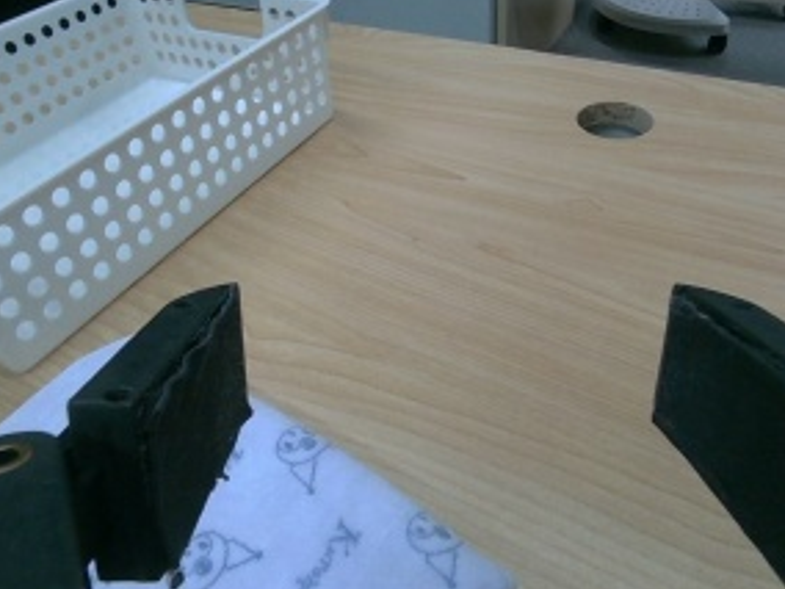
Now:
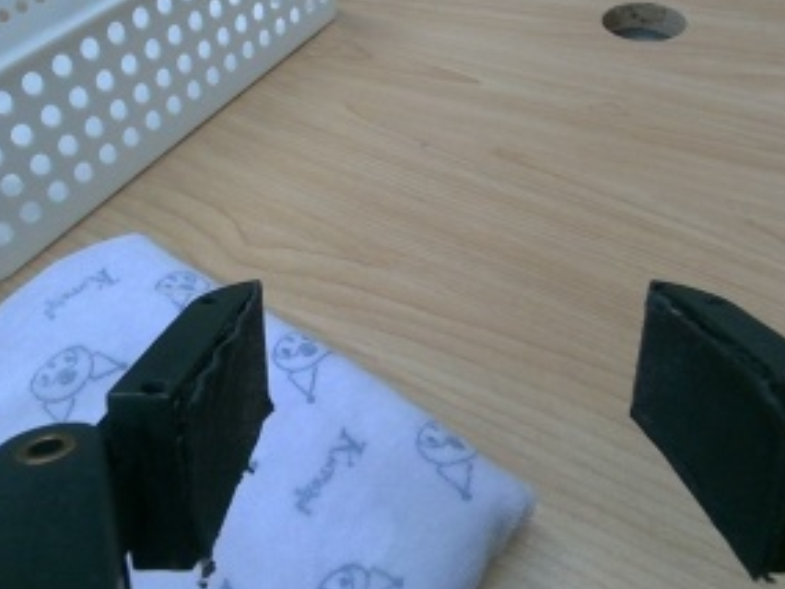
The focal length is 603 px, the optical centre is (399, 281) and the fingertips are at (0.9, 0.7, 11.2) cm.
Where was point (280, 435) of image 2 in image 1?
[283, 527]
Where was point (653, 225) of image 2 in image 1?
[625, 316]
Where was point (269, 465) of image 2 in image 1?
[272, 555]
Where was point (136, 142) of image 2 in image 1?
[150, 240]
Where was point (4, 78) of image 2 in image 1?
[37, 195]
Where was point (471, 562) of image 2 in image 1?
out of view
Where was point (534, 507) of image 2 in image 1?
out of view
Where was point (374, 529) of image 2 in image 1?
out of view
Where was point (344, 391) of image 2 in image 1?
[341, 482]
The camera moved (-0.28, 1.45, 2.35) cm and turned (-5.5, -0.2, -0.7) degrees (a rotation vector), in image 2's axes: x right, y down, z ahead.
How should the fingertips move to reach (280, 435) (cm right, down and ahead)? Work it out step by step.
Match in image 1: (283, 527)
Lens distortion: small
With the camera's turn undone = (283, 527) rotated by (5.5, 0.2, 0.7) degrees = (286, 460)
Parallax in y = 460 − 435 = 25 px
Pixels from centre = 460 − 281 = 179 px
Depth = (focal length × move down − pixels from centre × move ahead) / parallax = (603 × 1.45 − 179 × 2.35) / 25 = (874.35 − 420.65) / 25 = 453.7 / 25 = 18.1 cm
Right of the camera = (x − centre x) × depth / focal length = (280 − 399) × 18.1 / 603 = -3.6 cm
Down from the camera = (y − centre y) × depth / focal length = (435 − 281) × 18.1 / 603 = 4.6 cm
From the fingertips = (right, down, depth) − fingertips = (-3.6, 4.6, 18.1) − (0.9, 0.7, 11.2) = (-4.5, 3.9, 6.9) cm
Between the fingers? no
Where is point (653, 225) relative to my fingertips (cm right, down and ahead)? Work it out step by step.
Match in image 1: (625, 316)
Lens distortion: small
With the camera's turn undone = (625, 316) rotated by (5.5, 0.2, 0.7) degrees = (627, 261)
Parallax in y = 261 − 225 = 36 px
Pixels from centre = 261 − 281 = -20 px
Depth = (focal length × move down − pixels from centre × move ahead) / parallax = (603 × 1.45 − (-20) × 2.35) / 36 = (874.35 − (-47)) / 36 = 921.35 / 36 = 25.6 cm
Right of the camera = (x − centre x) × depth / focal length = (653 − 399) × 25.6 / 603 = 10.8 cm
Down from the camera = (y − centre y) × depth / focal length = (225 − 281) × 25.6 / 603 = -2.4 cm
From the fingertips = (right, down, depth) − fingertips = (10.8, -2.4, 25.6) − (0.9, 0.7, 11.2) = (9.9, -3.1, 14.4) cm
Between the fingers? no
